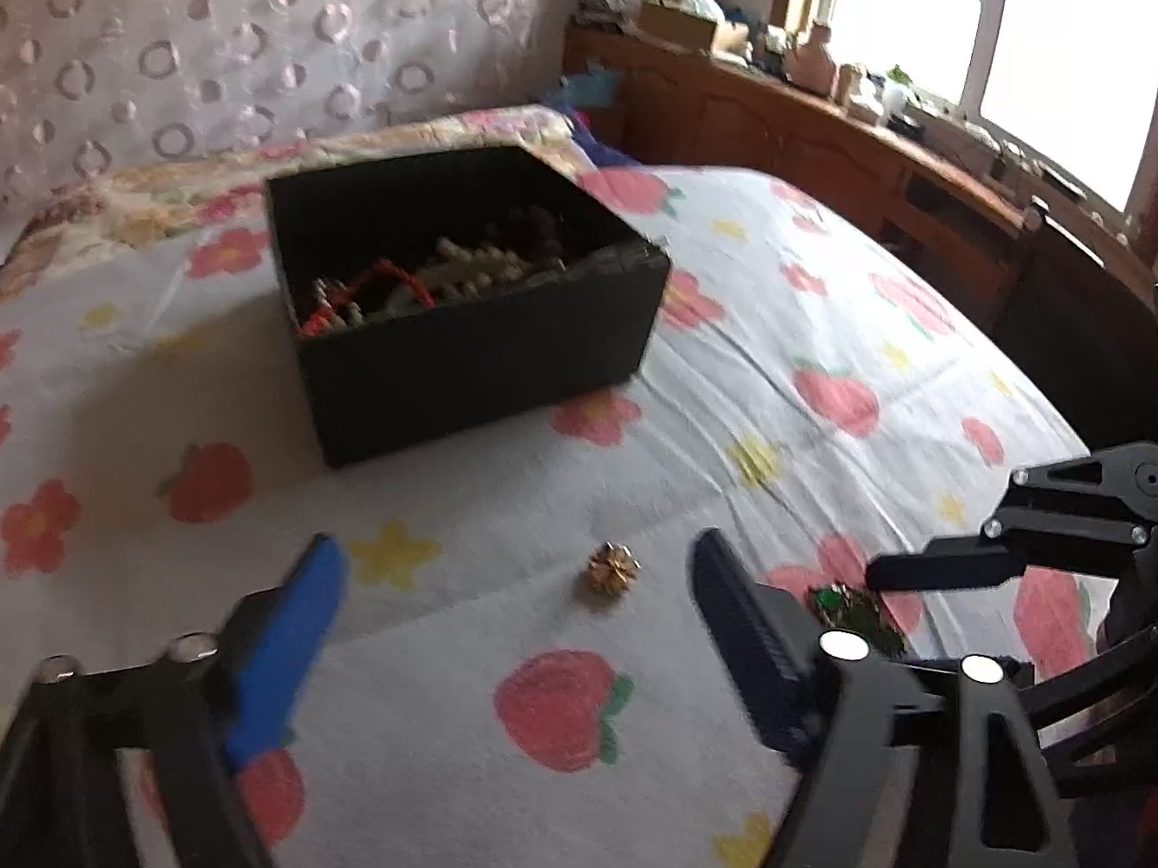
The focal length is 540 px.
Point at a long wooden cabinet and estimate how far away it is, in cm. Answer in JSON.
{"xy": [824, 129], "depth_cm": 110.9}
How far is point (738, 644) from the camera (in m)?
0.082
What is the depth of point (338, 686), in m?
0.120
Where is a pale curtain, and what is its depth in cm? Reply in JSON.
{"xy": [241, 24], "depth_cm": 130.8}
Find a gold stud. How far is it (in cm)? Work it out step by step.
Position in the image: (611, 570)
Edge pixels: (601, 598), (622, 545)
Size in the image = sqrt((622 - 601)^2 + (598 - 545)^2) = 57 px
Physical size ≈ 1.7 cm
Distance = focal length * physical size / size in the image = 540 * 1.7 / 57 = 16.1 cm
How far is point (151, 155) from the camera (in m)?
1.446
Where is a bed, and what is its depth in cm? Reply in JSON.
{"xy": [824, 346], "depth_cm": 24.6}
